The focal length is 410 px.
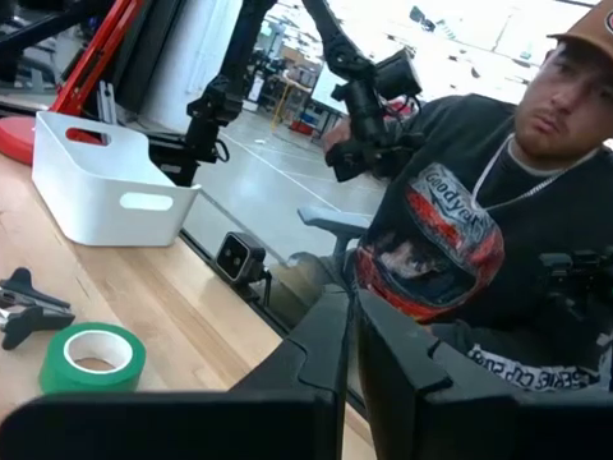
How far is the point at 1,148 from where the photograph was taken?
52.6 cm

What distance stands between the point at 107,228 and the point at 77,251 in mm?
53

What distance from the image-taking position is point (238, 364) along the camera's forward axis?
35.9 centimetres

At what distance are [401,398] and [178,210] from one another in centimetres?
44.9

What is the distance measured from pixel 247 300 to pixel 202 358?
0.120m

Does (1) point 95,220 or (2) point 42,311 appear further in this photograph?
(1) point 95,220

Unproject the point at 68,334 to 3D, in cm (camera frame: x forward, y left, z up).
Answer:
(28.3, 16.3, -7.1)

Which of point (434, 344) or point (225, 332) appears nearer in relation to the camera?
point (434, 344)

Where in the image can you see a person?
[502,203]

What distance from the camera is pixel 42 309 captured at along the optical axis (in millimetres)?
301

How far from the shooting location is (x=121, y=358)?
0.297m

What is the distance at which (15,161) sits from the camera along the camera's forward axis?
512 millimetres

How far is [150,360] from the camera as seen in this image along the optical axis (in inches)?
12.46

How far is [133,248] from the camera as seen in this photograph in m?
0.439

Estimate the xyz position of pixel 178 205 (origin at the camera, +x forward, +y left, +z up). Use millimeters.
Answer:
(479, 147, 29)

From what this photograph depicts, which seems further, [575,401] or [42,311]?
[42,311]

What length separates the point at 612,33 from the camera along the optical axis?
397mm
